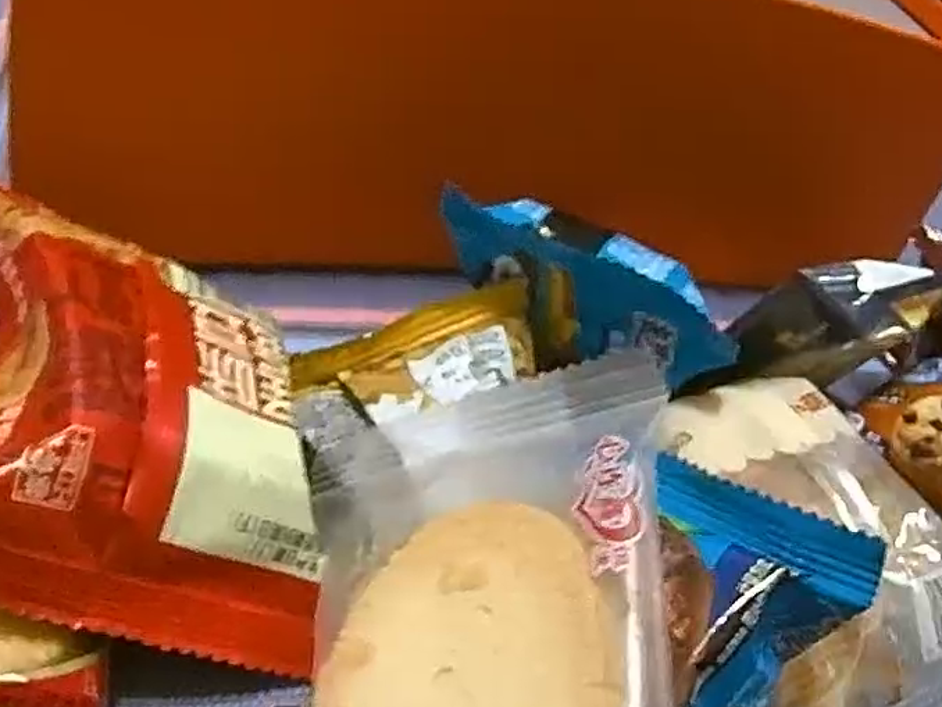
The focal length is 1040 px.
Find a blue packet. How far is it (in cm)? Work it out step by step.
Pixel: (600, 288)
Endpoints: (453, 247), (734, 363)
Apparent size = √((734 - 453)² + (363 - 247)²) = 304 px
Actual size ≈ 6.7 cm
Distance from the camera = focal length · actual size / apparent size = 1040 · 6.7 / 304 = 22.9 cm
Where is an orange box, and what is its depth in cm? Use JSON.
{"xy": [299, 6], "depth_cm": 21.0}
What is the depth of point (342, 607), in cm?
17.1
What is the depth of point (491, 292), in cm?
22.7
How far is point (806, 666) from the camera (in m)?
0.188
